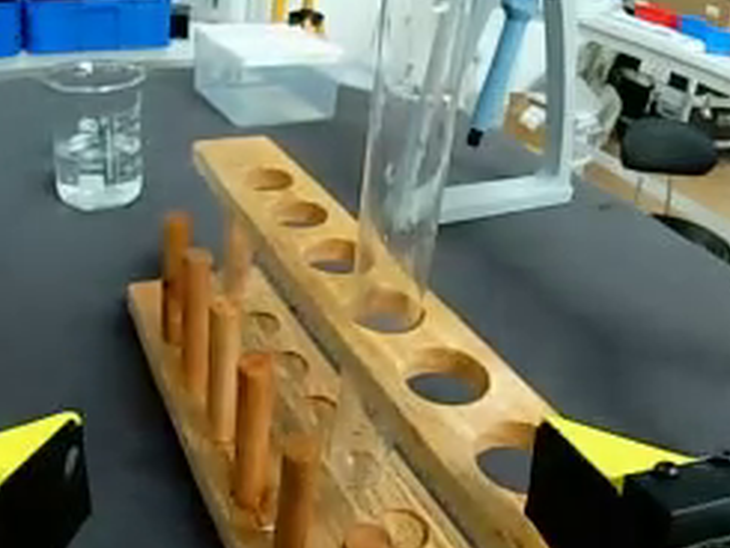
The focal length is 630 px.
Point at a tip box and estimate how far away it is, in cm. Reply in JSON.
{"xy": [257, 67], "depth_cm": 52.2}
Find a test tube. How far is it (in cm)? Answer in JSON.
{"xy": [421, 43], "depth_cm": 13.2}
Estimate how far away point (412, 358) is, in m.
0.158
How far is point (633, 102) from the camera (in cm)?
298.2
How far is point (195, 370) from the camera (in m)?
0.226
